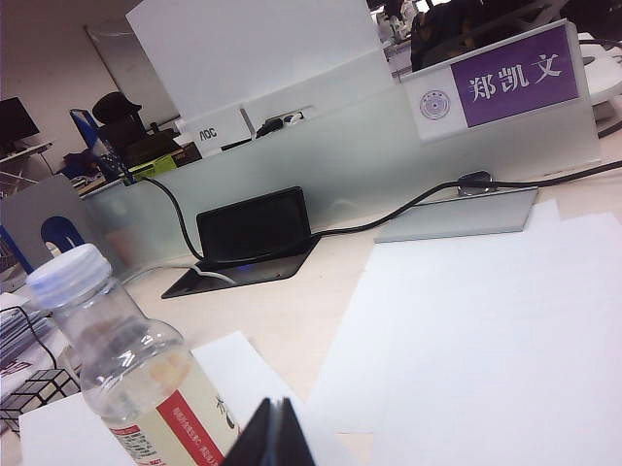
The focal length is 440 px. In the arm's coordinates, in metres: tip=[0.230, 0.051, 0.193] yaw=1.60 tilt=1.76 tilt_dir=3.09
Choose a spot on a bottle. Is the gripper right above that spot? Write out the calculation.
Bottle: at (143, 382)
Where the gripper would land: below the image
Error right in the image ≈ -0.125 m
Error up in the image ≈ 0.130 m
Image right, in the arm's axes = (cos(yaw), sin(yaw)) = (cos(1.60), sin(1.60)) = (-0.029, 1.000)
Image up, in the arm's axes = (-sin(yaw), cos(yaw)) = (-1.000, -0.029)
Move = error right * image right + error up * image up = -0.125 * (-0.029, 1.000) + 0.130 * (-1.000, -0.029) = (-0.126, -0.129) m
Goal = tip + move = (0.230, 0.051) + (-0.126, -0.129) = (0.104, -0.078) m
Length of the move = sqrt((-0.126)^2 + (-0.129)^2) = 0.180 m
Lined up (within 0.02 m)? 0.180 >= 0.02, so no
